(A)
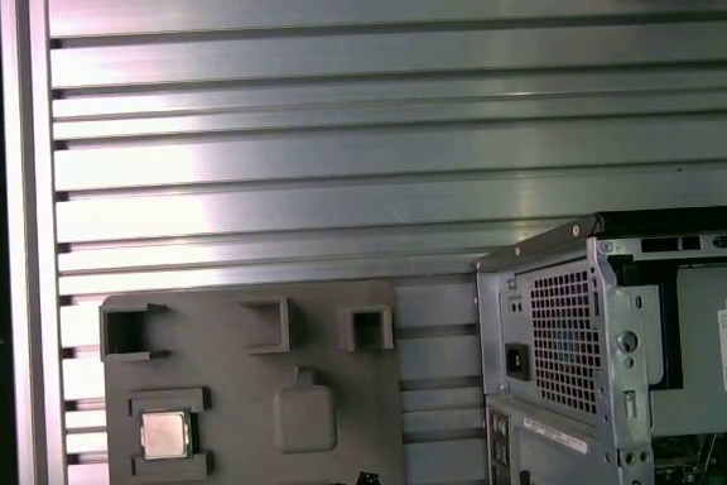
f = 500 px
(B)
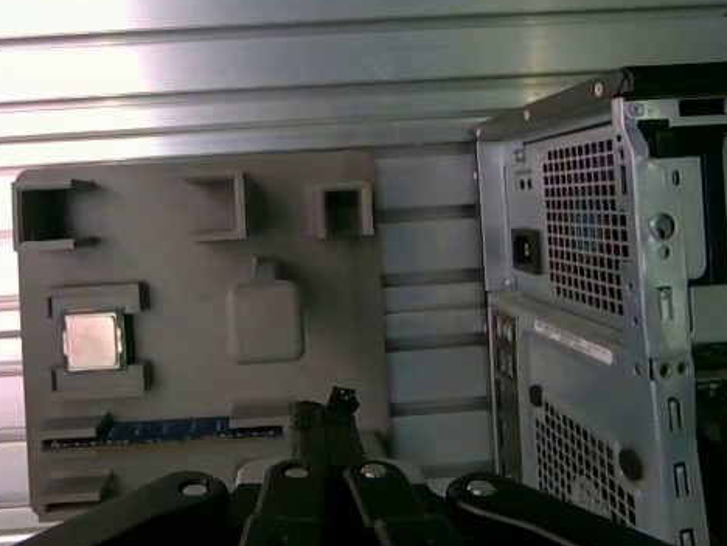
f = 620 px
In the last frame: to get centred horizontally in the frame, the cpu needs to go right.
